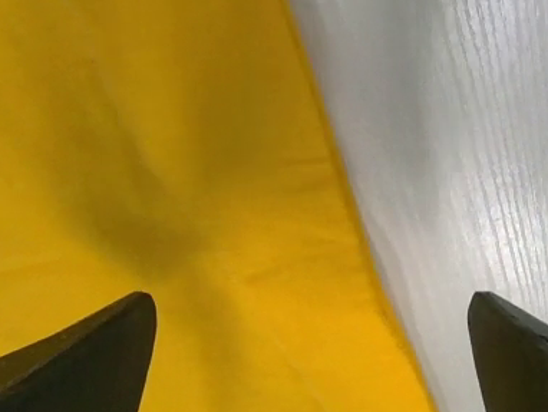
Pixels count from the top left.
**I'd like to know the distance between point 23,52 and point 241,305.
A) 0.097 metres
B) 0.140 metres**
A

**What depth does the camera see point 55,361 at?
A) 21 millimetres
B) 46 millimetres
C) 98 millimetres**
C

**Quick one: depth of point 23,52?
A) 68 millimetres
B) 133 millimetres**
B

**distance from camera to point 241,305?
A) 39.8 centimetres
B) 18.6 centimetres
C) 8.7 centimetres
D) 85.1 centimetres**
B

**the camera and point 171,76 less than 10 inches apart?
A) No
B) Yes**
B

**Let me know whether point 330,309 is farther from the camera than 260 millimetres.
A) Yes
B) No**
B

